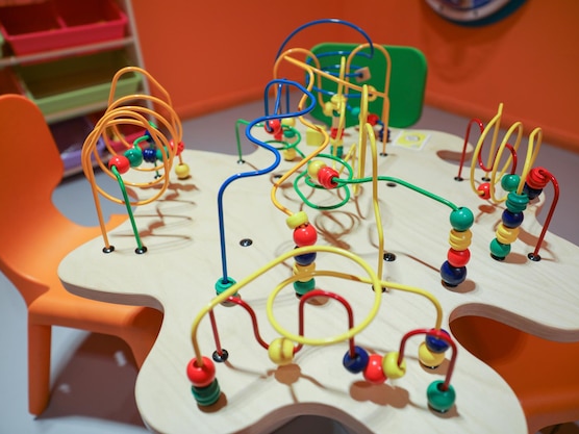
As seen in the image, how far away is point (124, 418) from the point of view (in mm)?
1118

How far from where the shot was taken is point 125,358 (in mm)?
1275

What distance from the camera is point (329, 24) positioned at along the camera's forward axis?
9.62ft

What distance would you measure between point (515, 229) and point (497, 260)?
0.06m

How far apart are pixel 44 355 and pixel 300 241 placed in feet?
2.57

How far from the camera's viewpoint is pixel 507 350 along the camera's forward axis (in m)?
0.86

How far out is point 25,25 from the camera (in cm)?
202

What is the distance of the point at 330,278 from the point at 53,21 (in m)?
2.01

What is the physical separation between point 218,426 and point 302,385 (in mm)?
119

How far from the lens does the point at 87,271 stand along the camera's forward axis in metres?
0.80

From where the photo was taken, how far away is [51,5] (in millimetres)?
1958

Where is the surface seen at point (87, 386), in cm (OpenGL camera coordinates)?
(-54, -45, -120)

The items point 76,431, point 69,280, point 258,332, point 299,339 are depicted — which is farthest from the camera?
point 76,431

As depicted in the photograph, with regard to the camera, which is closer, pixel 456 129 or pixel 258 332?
pixel 258 332

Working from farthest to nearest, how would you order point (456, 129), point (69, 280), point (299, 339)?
1. point (456, 129)
2. point (69, 280)
3. point (299, 339)

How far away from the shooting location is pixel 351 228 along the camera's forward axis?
0.88 metres

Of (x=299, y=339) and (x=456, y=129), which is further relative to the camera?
(x=456, y=129)

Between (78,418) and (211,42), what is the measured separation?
207cm

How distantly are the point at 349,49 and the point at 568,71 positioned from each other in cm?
127

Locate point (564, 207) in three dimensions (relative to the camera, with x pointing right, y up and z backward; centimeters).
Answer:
(113, 4, -179)

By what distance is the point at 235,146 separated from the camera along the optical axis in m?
2.31

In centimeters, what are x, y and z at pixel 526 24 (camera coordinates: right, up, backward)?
(116, 94, -214)

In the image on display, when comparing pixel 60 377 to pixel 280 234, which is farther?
pixel 60 377
